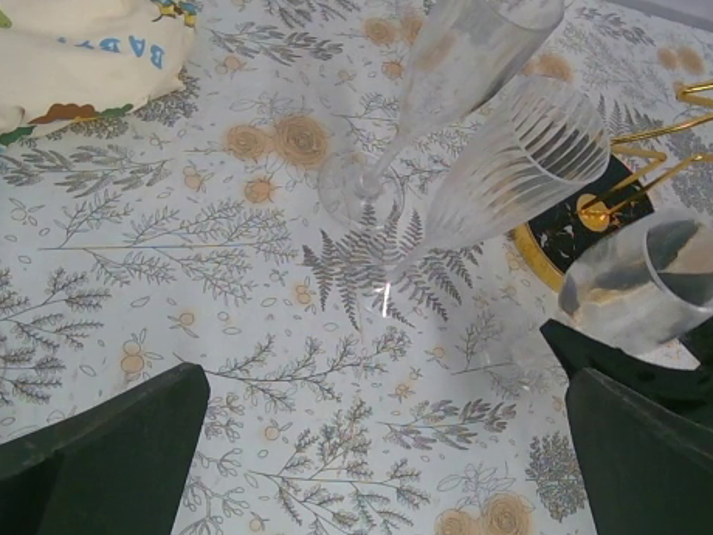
Question: Going by depth from the camera, is pixel x=419, y=363 the nearer one relative to pixel x=693, y=242? Format: JSON
Answer: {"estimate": false}

Question: Going by depth from the camera, is pixel x=537, y=348 the nearer one relative to pixel x=53, y=327? Format: JSON
Answer: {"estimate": false}

Question: Going by depth from the camera, is pixel x=205, y=307 the nearer one relative to pixel x=626, y=422? Format: JSON
Answer: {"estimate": false}

Question: Estimate how far pixel x=419, y=363 lies from pixel x=299, y=458 in the physical scene. Answer in metres. No need to be exact. Format: JSON
Answer: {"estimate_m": 0.11}

Question: the depth at pixel x=299, y=458, in metres? No need to be exact. Format: JSON
Answer: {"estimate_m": 0.38}

Question: What distance is there between pixel x=537, y=348 and pixel x=53, y=327, in metres? No need to be exact. Format: JSON
Answer: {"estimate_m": 0.34}

